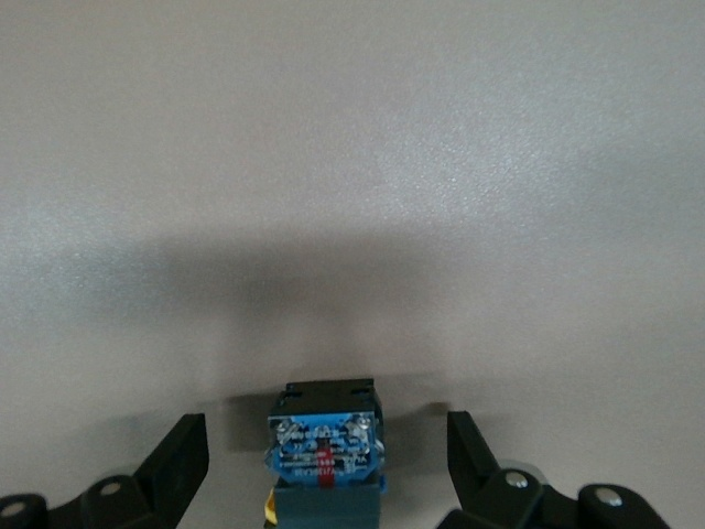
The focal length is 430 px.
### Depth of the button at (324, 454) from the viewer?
12.2 centimeters

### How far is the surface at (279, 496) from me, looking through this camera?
12.2 centimeters

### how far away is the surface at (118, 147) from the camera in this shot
14.4 centimeters

